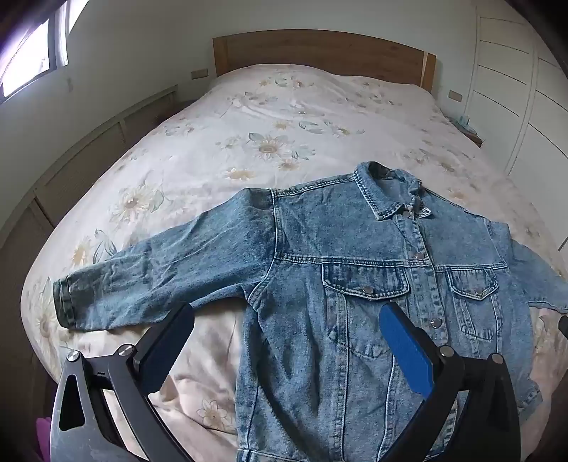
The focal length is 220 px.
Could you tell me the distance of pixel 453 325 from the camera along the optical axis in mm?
243

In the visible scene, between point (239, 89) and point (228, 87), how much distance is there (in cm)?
11.4

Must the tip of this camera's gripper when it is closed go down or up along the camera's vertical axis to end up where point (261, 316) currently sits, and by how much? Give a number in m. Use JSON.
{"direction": "down", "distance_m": 0.059}

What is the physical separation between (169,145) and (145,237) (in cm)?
45.3

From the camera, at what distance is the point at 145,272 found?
303mm

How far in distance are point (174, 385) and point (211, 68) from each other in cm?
215.7

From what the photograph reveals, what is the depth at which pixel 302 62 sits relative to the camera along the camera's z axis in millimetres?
1315

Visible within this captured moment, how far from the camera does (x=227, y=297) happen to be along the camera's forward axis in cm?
28.5

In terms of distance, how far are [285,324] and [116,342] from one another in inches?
10.33

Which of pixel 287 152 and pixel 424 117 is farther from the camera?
pixel 424 117

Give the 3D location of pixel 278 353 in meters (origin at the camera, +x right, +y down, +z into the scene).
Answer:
(-0.008, 0.132, 0.231)

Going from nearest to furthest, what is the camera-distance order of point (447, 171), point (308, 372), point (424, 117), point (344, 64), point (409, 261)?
point (308, 372) → point (409, 261) → point (447, 171) → point (424, 117) → point (344, 64)

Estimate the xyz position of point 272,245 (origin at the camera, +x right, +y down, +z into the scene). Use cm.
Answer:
(-2.0, 0.9, 33.3)

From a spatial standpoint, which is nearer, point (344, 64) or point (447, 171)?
point (447, 171)

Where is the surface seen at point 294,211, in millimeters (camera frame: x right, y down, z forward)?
(16, -49, 390)

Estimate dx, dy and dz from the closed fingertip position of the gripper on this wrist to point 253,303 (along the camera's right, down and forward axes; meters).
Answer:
(-0.039, 0.044, 0.129)

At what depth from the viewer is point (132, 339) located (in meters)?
0.238

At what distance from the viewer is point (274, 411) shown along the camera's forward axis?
0.627ft

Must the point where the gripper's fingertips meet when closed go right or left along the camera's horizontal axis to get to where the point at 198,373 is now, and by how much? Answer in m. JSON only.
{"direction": "left", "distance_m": 0.108}

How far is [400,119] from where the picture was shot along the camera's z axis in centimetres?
85.1

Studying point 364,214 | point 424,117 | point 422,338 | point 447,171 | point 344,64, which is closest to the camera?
point 422,338

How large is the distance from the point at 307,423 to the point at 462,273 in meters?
0.345

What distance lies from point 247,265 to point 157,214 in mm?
250

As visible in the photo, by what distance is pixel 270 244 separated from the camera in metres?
0.333

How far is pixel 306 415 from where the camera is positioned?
18.8 cm

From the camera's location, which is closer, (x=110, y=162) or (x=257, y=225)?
(x=257, y=225)

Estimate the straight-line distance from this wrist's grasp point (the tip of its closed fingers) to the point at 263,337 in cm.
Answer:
15.1
